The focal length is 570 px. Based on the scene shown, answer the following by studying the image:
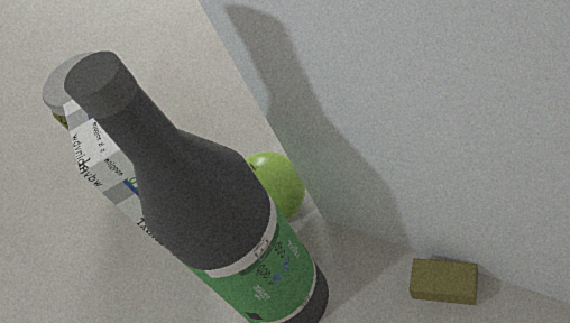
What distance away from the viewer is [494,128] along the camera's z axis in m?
0.297

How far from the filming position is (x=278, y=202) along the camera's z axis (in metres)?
0.517

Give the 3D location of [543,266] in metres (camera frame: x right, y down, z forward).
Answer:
(0.188, 0.076, 0.401)

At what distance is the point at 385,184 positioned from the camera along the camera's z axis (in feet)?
1.377

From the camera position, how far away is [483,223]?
393 mm

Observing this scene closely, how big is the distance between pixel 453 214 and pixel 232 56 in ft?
0.631

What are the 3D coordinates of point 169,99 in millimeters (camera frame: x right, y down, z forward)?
(-144, -78, 723)

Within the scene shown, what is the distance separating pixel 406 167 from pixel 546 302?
6.83 inches

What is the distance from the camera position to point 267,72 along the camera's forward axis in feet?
1.213

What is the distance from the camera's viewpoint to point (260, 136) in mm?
637

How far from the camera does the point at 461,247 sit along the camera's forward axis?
445mm

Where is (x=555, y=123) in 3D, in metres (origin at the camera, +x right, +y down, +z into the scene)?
(0.133, -0.018, 0.269)

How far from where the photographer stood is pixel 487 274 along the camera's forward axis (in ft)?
1.521

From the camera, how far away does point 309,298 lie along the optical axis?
0.463 metres
